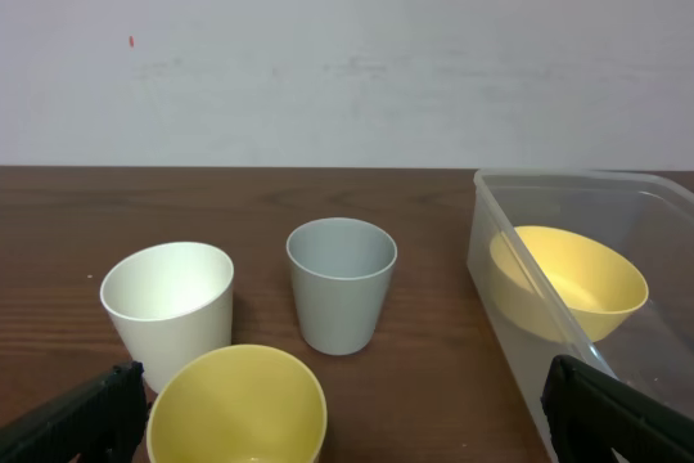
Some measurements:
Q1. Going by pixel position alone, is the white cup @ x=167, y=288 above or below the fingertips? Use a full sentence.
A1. The white cup @ x=167, y=288 appears above the fingertips in the photo.

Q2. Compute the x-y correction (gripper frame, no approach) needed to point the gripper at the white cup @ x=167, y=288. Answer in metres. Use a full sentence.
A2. The sideways and vertical offset from the gripper's axis to the white cup @ x=167, y=288 is 0.12 m to the left and 0.09 m down.

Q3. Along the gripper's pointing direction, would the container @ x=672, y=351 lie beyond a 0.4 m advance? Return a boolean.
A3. false

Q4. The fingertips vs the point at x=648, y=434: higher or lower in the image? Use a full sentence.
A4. In the image, the fingertips appear higher than the point at x=648, y=434.

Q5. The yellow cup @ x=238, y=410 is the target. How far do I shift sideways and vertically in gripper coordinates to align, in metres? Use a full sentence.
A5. The alignment correction needed for the yellow cup @ x=238, y=410 in the gripper frame is 0.05 m to the left and 0.11 m down.

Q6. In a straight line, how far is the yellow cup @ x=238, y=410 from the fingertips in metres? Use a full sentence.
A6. The separation between the fingertips and the yellow cup @ x=238, y=410 measures 0.15 m.

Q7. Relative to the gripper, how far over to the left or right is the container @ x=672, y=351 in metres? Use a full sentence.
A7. The side-to-side move that centers the gripper on the container @ x=672, y=351 is 0.27 m to the right.

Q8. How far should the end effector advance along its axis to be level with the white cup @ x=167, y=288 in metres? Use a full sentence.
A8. The gripper's remaining advance to be level with the white cup @ x=167, y=288 is 0.17 m.

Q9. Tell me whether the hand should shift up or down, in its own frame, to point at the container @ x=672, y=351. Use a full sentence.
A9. In gripper coordinates, pointing straight at the container @ x=672, y=351 requires the gripper to move down.

